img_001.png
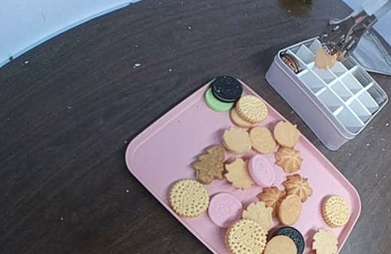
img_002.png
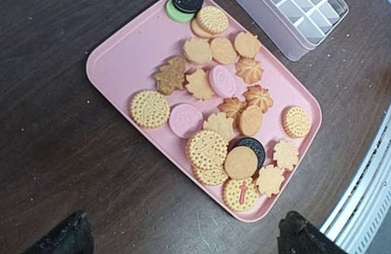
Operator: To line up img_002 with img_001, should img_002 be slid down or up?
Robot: down
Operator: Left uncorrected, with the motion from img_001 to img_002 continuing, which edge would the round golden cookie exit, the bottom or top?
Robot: top
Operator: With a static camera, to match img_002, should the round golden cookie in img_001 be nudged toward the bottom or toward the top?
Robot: toward the top
